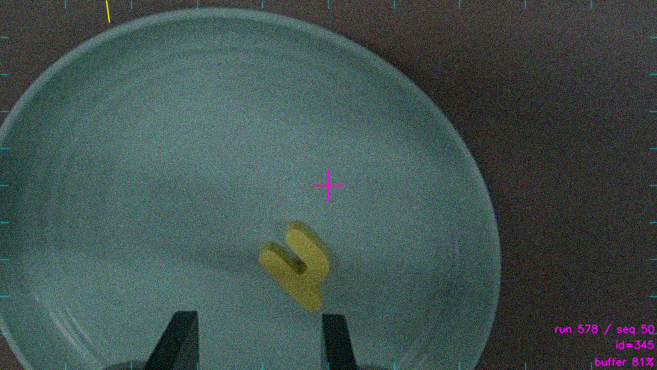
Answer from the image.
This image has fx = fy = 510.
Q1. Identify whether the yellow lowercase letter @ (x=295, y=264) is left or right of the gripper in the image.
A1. right

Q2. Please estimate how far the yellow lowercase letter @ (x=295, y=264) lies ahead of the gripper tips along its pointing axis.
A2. 4.6 cm

